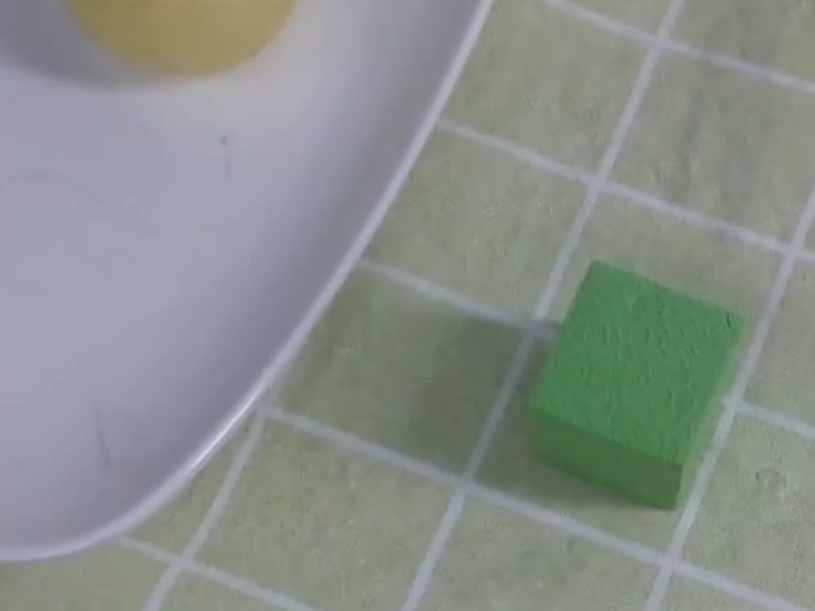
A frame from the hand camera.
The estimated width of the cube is 3.6 centimeters.
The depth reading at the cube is 27.5 centimeters.
